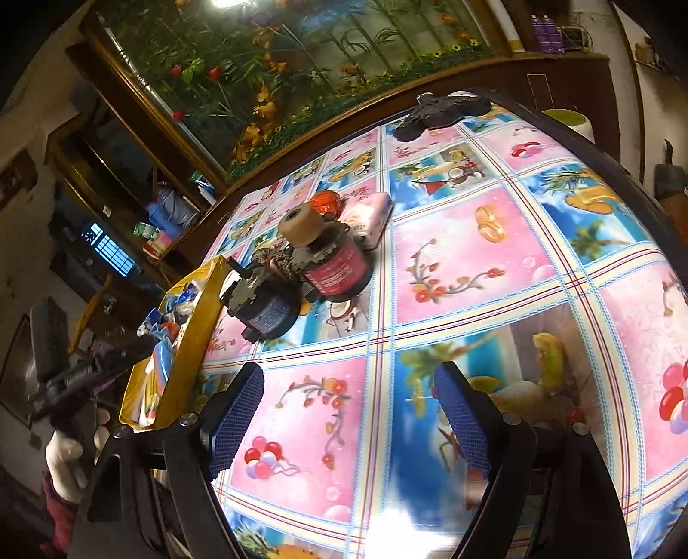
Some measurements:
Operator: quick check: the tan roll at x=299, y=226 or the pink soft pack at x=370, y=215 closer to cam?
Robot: Looking at the tan roll at x=299, y=226 and the pink soft pack at x=370, y=215, what sits nearer the lens is the tan roll.
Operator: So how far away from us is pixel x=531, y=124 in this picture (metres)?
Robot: Along the camera's viewing axis, pixel x=531, y=124 is 0.256 metres out.
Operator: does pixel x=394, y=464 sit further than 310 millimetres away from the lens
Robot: nope
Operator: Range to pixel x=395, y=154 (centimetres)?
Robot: Pixel x=395, y=154 appears at a camera distance of 40.2 centimetres.
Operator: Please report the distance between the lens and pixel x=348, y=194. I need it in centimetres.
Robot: From where the picture was taken, pixel x=348, y=194 is about 39.0 centimetres away.
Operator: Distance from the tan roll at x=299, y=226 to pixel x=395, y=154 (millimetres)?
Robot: The distance separating pixel x=395, y=154 and the tan roll at x=299, y=226 is roughly 301 millimetres.
